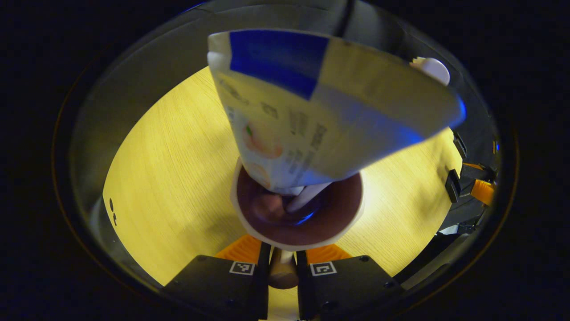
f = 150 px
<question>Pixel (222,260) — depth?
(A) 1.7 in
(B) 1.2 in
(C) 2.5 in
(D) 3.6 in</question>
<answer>(C) 2.5 in</answer>
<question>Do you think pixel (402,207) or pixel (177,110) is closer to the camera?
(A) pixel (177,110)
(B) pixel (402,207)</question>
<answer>(B) pixel (402,207)</answer>
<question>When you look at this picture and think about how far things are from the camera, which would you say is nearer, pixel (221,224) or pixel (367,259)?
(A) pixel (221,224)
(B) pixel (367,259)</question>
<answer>(B) pixel (367,259)</answer>
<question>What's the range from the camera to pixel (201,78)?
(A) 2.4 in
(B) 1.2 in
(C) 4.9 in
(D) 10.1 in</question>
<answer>(D) 10.1 in</answer>
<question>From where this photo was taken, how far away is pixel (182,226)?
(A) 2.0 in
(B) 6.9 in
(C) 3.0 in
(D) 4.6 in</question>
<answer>(B) 6.9 in</answer>
